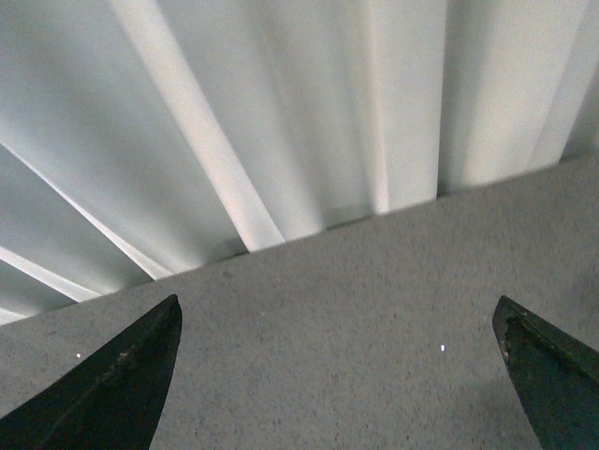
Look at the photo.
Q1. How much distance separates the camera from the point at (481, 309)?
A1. ~42.6 centimetres

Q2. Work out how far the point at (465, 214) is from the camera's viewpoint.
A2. ~51.1 centimetres

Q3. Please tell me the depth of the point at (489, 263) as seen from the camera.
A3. ~45.7 centimetres

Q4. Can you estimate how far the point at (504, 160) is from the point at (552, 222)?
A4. ~9.9 centimetres

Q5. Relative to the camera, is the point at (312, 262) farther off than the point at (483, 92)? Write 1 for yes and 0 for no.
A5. 1

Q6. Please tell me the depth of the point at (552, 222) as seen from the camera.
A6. ~47.1 centimetres

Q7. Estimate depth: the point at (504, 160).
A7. ~48.5 centimetres

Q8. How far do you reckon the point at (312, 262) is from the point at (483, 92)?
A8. ~29.2 centimetres

